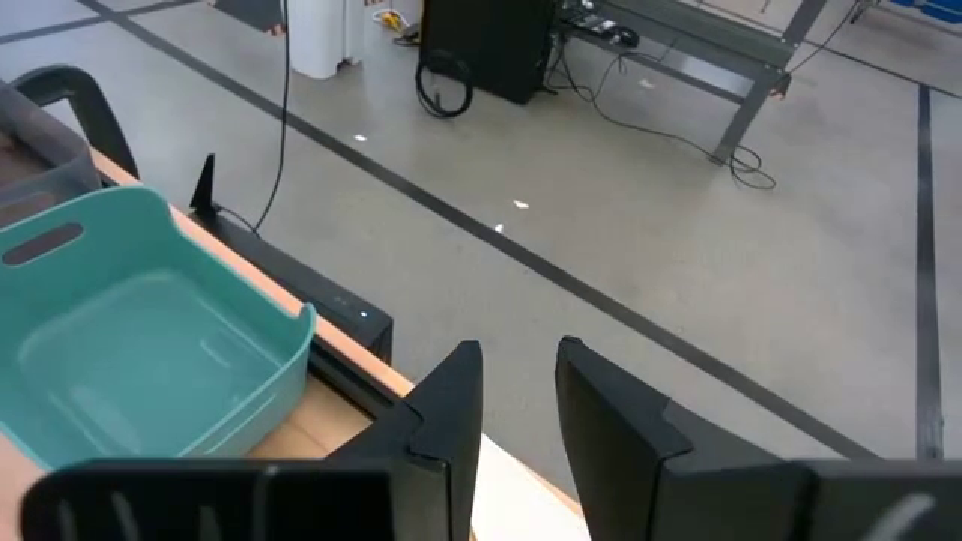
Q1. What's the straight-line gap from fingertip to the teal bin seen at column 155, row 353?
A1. roughly 0.340 m

